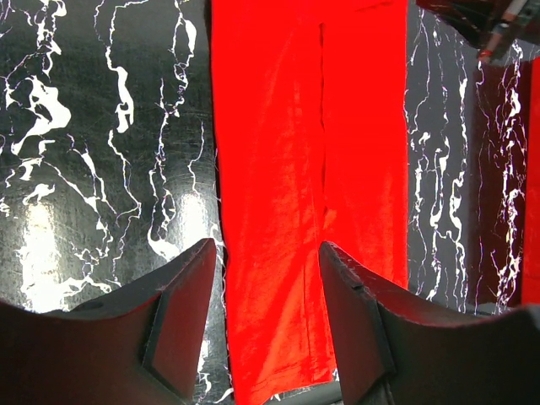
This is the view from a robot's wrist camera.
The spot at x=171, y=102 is 0 millimeters above the table.
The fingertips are 163 millimeters off the table.
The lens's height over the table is 297 millimeters.
